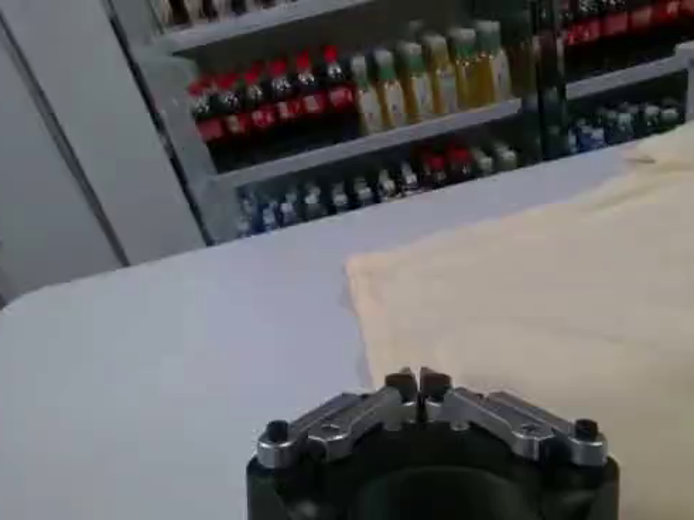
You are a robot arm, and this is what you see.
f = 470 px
Report the point-to-point distance between the hem at 365,300 and the fabric at 640,284.
=> Roughly 8.2 inches
How far away from the viewer does the surface at 472,139 sit?
=> Roughly 57.6 inches
Please tell me whether the surface at 143,88 or the hem at 365,300 is farther from the camera.
=> The surface at 143,88
depth from camera for the fabric at 640,284
=> Roughly 12.1 inches
The surface at 397,60 is further than the surface at 115,327 by how much?
=> Roughly 31.3 inches
i need the depth for the surface at 2,184
=> Roughly 77.9 inches
